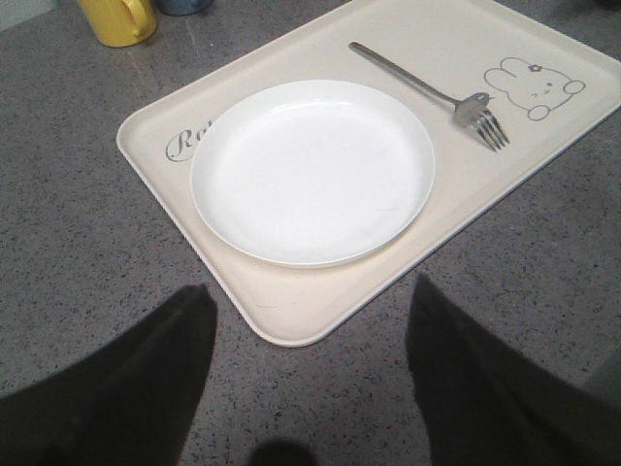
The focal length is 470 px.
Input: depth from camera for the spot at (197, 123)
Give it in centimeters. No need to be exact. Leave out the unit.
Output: 42
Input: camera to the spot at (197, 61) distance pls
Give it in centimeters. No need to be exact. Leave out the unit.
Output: 49
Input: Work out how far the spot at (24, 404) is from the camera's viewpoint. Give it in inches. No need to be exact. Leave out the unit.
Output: 3
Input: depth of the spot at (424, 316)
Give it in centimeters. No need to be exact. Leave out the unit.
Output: 11
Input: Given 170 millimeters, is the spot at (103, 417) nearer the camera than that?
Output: yes
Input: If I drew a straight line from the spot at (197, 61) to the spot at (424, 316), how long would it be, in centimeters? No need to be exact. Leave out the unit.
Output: 44
